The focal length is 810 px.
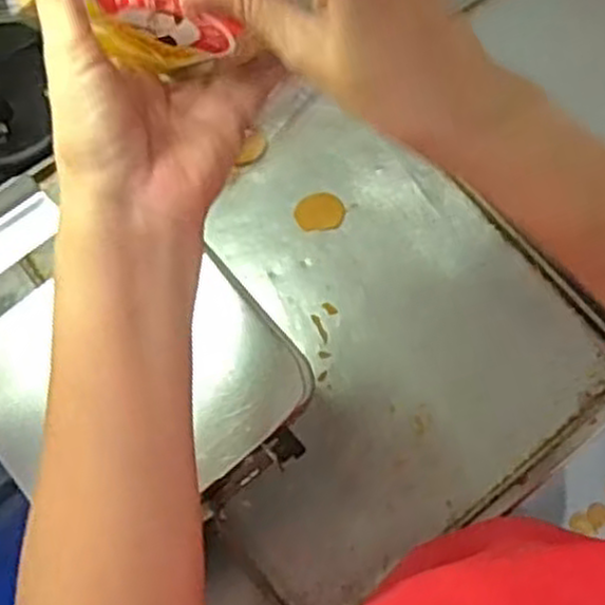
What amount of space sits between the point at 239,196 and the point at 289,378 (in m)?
0.264

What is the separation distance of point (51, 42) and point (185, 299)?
109mm

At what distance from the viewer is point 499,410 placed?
59.7 cm

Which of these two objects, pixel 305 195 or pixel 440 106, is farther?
pixel 305 195

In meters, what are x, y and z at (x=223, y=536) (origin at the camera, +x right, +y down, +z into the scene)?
(-0.053, 0.165, 0.585)

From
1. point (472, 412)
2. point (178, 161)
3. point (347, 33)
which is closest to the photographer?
point (347, 33)

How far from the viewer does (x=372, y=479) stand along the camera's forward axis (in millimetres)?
592

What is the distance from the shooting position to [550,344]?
605 millimetres

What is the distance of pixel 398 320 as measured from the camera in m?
0.635

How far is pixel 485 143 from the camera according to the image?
0.300m

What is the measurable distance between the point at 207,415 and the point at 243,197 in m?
0.275

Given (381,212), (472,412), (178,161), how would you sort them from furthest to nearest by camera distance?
(381,212), (472,412), (178,161)

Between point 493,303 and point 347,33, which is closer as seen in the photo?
point 347,33

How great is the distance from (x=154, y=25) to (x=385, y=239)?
343 millimetres

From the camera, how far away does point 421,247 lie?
25.64 inches

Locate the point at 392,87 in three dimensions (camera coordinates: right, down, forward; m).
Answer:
(0.034, -0.079, 0.294)

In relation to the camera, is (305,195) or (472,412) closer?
(472,412)

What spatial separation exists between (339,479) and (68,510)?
0.988 ft

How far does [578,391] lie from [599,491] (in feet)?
2.739

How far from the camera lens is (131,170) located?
0.324 m

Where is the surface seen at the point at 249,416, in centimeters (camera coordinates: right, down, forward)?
(-2.7, 6.3, 45.5)

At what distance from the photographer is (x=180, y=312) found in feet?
1.111

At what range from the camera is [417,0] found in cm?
27.6
